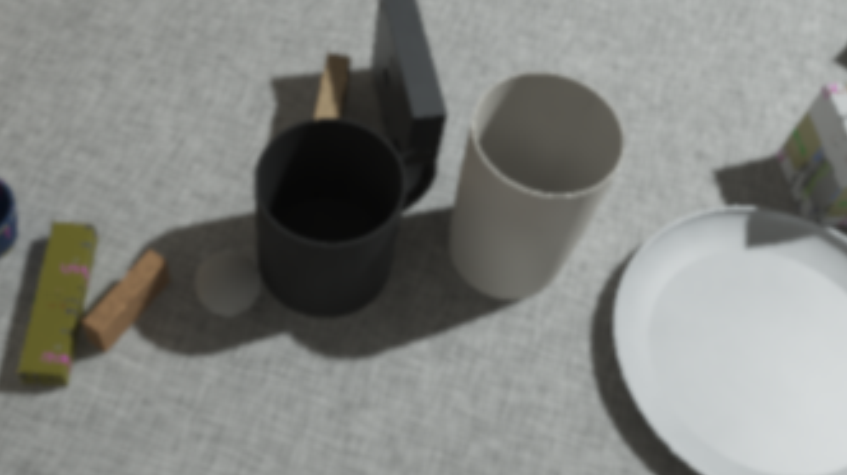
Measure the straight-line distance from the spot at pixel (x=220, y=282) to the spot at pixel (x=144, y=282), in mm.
51 mm
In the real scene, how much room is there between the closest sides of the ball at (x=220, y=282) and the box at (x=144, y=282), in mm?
21 mm
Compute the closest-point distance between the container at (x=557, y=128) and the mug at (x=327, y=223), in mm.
16 mm
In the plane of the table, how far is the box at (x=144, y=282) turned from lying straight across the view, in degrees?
57°
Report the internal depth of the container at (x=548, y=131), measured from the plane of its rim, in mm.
137 mm
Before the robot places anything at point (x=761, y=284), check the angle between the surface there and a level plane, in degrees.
0°
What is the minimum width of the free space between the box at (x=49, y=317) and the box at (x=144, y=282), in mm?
8 mm
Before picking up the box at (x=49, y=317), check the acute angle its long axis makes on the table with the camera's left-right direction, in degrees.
89°
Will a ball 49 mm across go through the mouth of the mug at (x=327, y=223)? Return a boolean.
true
